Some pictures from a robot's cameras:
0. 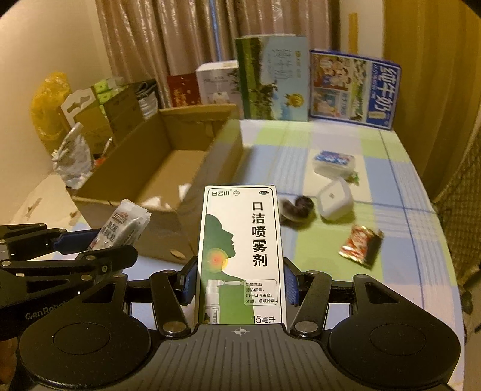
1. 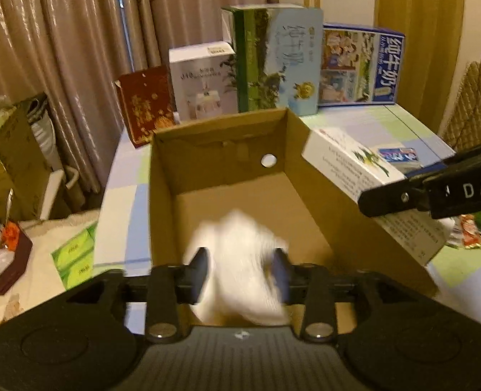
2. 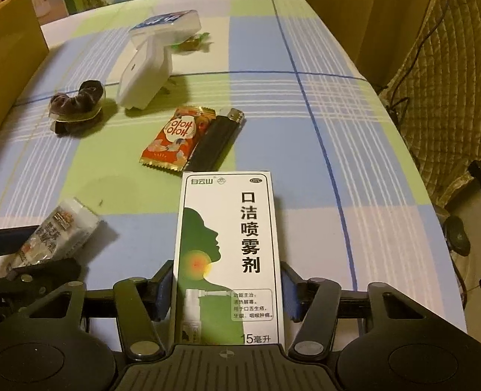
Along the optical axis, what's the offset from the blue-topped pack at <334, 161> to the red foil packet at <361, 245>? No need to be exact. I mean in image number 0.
-0.11m
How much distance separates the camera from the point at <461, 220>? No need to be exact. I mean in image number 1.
0.35m
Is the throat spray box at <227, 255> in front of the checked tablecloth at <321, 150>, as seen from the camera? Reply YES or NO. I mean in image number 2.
YES
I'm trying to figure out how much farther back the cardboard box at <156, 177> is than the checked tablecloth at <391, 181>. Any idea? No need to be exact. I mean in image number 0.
0.09m
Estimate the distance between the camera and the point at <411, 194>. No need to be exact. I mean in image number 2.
0.21m
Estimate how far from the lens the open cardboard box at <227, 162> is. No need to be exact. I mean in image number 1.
0.43m
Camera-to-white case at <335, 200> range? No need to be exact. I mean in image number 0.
0.36m
